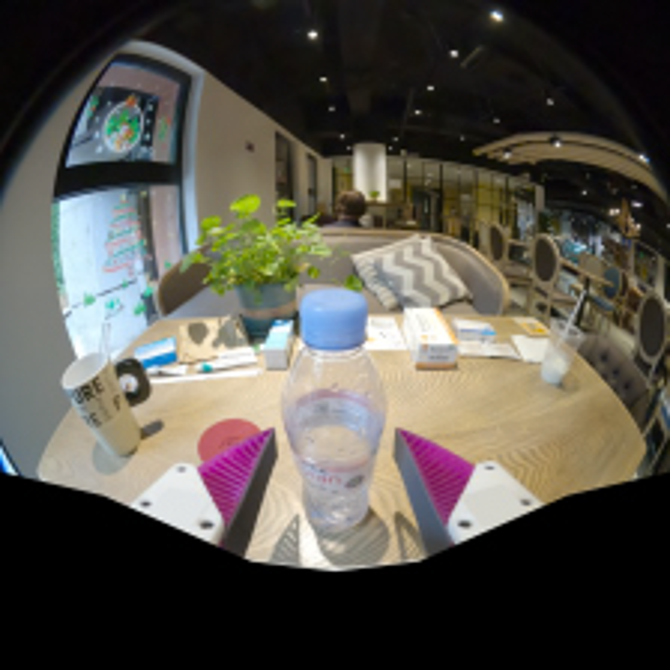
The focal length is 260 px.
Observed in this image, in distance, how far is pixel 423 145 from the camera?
15.018 feet

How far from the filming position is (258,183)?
8.472ft

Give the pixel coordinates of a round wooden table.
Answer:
(509, 420)

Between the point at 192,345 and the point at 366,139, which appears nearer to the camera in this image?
the point at 192,345

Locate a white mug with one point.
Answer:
[106, 396]

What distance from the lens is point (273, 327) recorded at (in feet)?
1.647

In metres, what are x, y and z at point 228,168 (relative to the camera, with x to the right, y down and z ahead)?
(-0.969, -1.478, 1.852)

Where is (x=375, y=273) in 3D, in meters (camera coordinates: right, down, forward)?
(0.205, -0.317, 1.349)

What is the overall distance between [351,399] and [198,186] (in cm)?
200.5

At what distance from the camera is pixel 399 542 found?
18.0 centimetres

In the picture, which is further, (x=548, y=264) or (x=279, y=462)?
(x=548, y=264)

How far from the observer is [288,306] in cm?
55.6

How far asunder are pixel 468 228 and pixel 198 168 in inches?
245.74

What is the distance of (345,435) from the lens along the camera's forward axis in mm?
126

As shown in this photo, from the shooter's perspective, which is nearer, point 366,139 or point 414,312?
point 414,312

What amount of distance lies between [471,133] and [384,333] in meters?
5.441

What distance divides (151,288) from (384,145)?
4.972 m

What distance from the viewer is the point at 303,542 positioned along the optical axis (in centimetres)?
18.4

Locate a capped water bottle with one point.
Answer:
(333, 405)

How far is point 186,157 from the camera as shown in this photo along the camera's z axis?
1.291m
